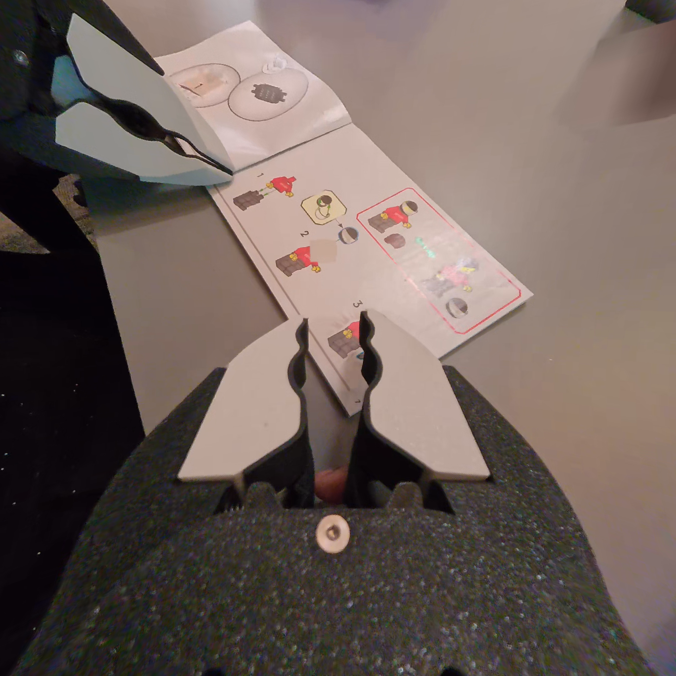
camera depth of the grey table at (512, 146) (cm)	22
pixel (474, 251) camera distance (cm)	18
more remote of pixel (211, 360) and pixel (105, 330)	pixel (105, 330)
farther target (pixel (428, 487), pixel (61, 41))	pixel (61, 41)
pixel (81, 0) z-depth (cm)	14
pixel (202, 415) distance from lens (cm)	8
distance from the grey table at (512, 146) to pixel (211, 360) (cm)	27
